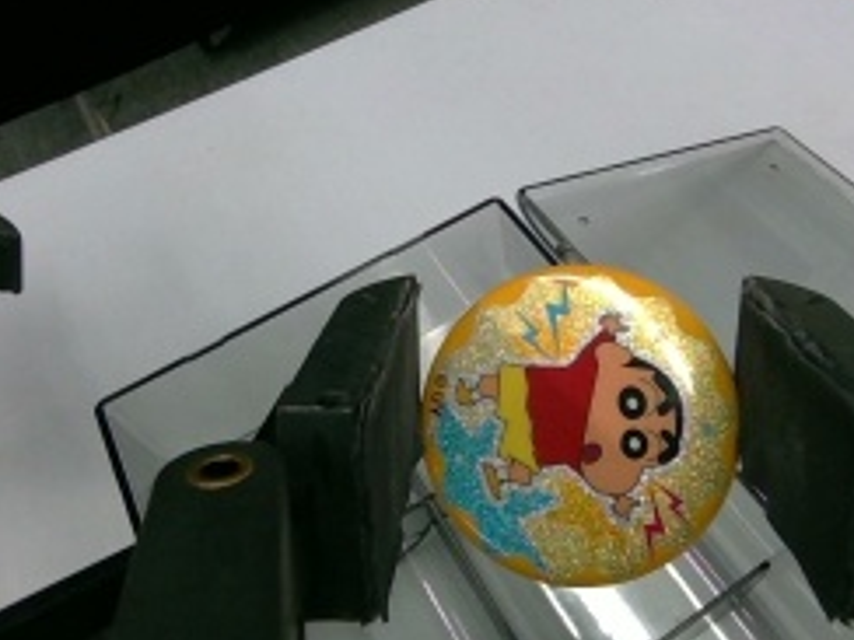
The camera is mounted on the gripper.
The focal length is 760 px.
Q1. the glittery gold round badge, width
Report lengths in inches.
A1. 1.4

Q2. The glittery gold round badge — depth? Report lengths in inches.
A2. 3.4

